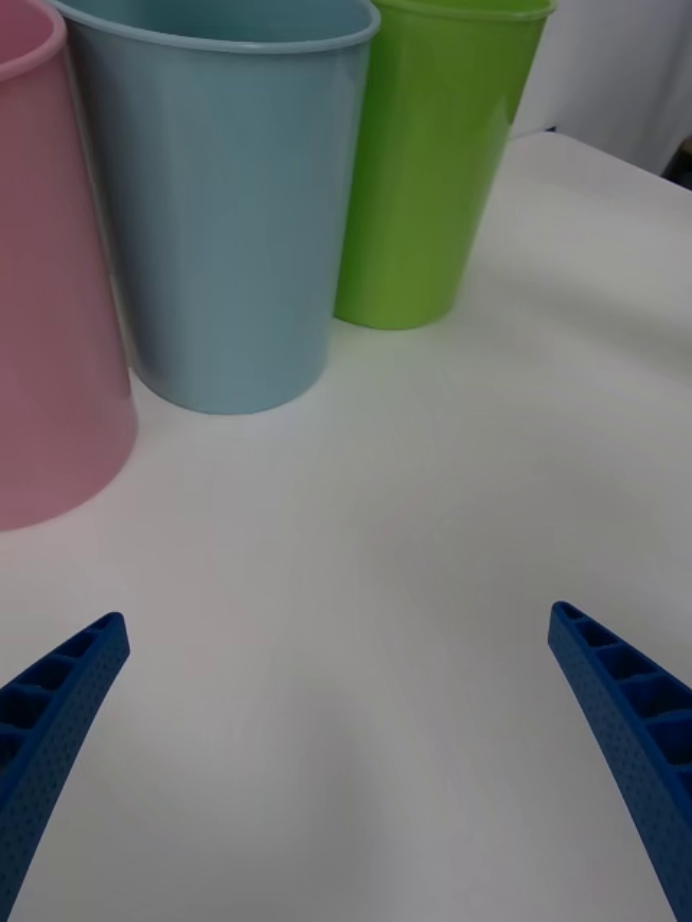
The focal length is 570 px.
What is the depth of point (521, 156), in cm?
74.2
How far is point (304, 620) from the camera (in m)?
0.29
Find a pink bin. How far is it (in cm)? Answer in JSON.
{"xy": [65, 401], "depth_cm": 27.6}
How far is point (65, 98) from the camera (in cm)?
21.6
